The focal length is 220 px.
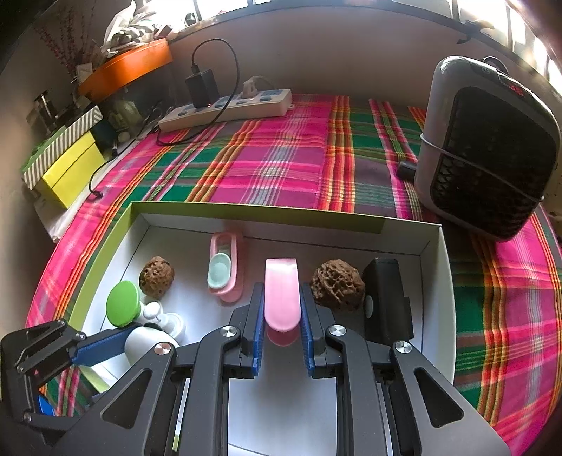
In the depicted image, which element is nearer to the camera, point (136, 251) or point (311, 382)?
point (311, 382)

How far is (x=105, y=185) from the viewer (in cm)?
27.3

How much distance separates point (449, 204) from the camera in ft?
0.41

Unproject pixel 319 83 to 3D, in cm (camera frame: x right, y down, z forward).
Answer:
(7.9, -30.6, 35.1)

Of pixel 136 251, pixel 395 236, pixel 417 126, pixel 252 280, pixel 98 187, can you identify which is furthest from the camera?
pixel 98 187

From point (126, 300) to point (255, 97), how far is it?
0.34 metres

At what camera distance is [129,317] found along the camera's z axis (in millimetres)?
101

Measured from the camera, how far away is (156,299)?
0.14 meters

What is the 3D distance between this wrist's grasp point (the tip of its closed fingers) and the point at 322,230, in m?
0.05

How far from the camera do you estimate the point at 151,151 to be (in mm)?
306

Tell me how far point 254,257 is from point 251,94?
29.6cm

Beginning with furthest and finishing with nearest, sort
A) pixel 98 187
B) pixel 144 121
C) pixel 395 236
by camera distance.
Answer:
pixel 144 121 → pixel 98 187 → pixel 395 236

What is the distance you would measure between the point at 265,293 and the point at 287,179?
0.12m

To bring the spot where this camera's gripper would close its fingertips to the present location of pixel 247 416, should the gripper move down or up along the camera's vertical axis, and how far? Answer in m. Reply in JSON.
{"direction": "down", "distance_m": 0.065}

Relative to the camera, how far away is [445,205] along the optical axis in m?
0.13

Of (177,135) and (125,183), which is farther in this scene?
(177,135)

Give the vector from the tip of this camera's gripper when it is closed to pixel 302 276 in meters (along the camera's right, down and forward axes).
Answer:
(0.014, -0.010, 0.008)

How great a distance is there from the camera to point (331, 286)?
109 mm

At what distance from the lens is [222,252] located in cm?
13.1

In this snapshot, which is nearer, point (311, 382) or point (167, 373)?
point (167, 373)

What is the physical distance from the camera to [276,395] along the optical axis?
0.10 meters

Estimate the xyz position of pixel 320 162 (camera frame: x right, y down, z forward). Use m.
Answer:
(0.041, -0.074, 0.208)

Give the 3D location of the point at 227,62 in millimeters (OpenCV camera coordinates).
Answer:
(-117, -385, 357)

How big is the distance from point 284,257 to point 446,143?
13.8 centimetres

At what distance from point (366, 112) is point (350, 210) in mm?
225

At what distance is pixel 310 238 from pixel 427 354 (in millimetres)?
106

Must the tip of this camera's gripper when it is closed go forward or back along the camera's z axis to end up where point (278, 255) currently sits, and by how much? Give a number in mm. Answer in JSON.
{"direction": "forward", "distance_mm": 19}
